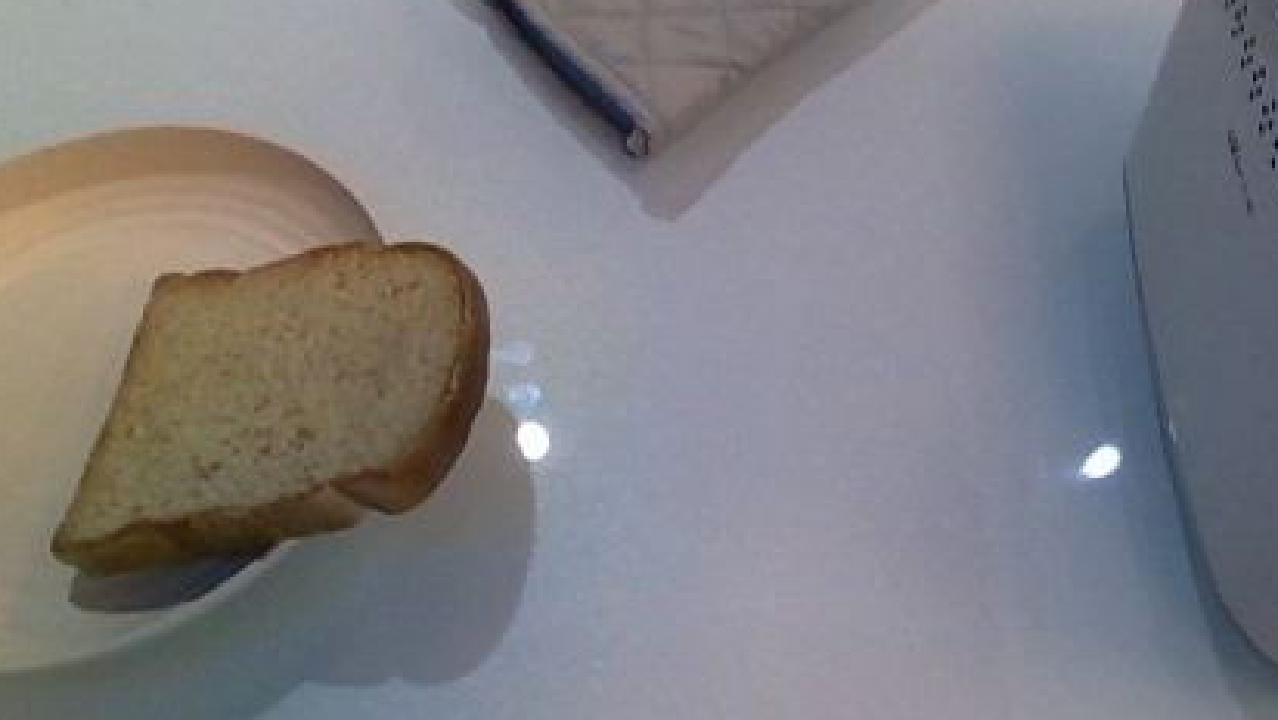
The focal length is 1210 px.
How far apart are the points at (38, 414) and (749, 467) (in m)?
0.27
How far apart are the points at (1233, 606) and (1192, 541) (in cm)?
3.0
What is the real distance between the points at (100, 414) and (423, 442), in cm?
14.0
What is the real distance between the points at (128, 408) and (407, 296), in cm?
10.9
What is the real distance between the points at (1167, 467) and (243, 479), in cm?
31.9
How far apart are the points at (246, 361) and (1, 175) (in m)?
0.19
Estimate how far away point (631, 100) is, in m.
0.53
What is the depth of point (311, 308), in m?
0.43
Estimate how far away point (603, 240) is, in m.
0.52
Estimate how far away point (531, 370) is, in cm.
47.0
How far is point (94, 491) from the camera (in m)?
0.41
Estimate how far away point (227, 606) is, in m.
0.39
